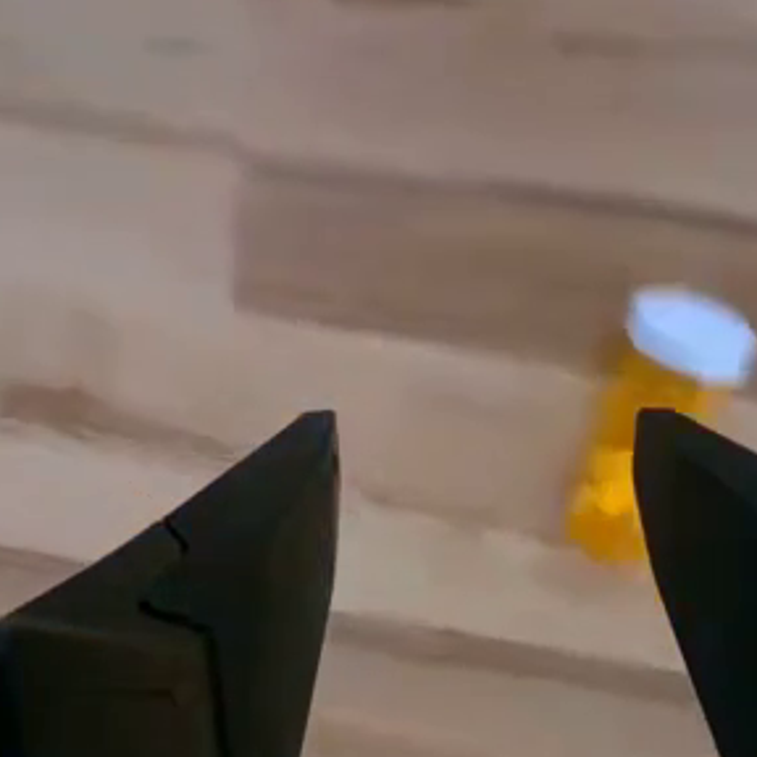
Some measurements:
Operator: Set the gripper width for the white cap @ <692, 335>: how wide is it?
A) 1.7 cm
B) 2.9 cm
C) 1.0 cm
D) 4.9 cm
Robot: B)
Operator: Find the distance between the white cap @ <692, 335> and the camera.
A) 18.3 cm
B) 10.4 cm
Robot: A)
